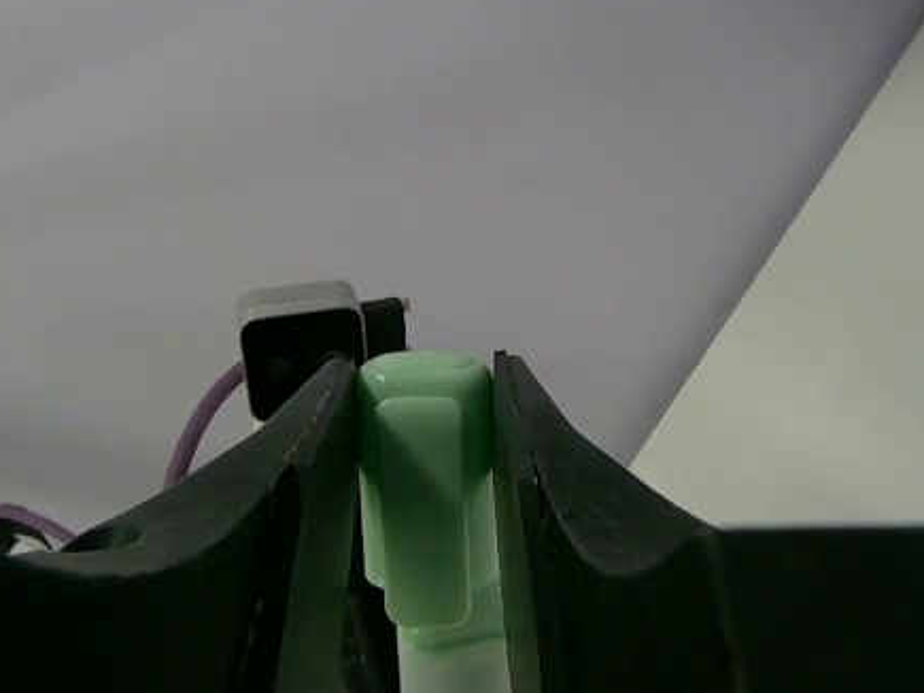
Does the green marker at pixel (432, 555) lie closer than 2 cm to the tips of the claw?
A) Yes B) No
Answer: B
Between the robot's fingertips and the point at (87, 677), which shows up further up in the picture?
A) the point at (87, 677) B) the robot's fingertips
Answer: B
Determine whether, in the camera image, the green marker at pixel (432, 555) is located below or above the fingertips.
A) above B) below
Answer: B
